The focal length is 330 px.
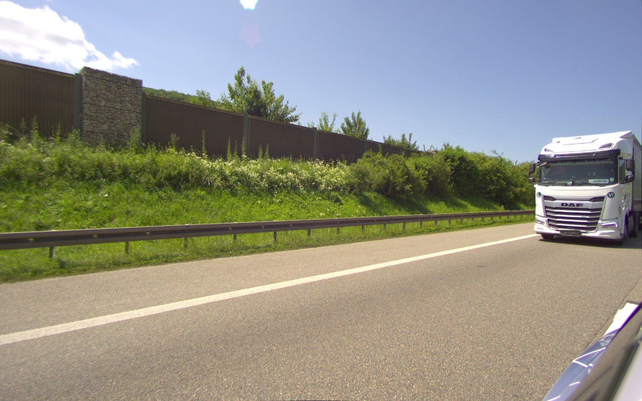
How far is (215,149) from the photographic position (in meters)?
16.4

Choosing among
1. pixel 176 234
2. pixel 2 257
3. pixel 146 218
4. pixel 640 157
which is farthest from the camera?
pixel 640 157

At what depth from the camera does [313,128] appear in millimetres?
20585

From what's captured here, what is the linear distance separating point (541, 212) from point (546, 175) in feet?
4.47

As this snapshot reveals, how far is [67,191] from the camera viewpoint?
1007 centimetres

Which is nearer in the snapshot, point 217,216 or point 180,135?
point 217,216

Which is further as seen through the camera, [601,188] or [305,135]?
[305,135]

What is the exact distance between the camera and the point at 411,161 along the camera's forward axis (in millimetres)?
22212

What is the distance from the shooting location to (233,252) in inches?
331

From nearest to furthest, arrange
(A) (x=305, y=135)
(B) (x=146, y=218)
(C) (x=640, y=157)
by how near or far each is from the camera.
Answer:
(B) (x=146, y=218) < (C) (x=640, y=157) < (A) (x=305, y=135)

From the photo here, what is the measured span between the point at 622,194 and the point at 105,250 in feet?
49.0

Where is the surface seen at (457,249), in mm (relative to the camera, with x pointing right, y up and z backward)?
(4104, -1480, -9654)

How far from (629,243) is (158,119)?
1857 cm

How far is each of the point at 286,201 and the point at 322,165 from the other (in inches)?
193

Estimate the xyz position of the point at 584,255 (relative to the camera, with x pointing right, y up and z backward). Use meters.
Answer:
(7.08, -1.51, -8.77)

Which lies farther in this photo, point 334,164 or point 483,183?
point 483,183

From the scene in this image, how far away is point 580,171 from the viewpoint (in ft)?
43.3

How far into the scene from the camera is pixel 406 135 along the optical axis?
33.2m

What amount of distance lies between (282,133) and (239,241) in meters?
10.9

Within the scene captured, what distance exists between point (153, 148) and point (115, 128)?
70.8 inches

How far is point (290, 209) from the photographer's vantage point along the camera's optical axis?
14.3 m

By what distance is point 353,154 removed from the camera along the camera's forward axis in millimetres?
23225

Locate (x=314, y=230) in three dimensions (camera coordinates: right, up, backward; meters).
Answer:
(-0.09, -1.09, -11.12)
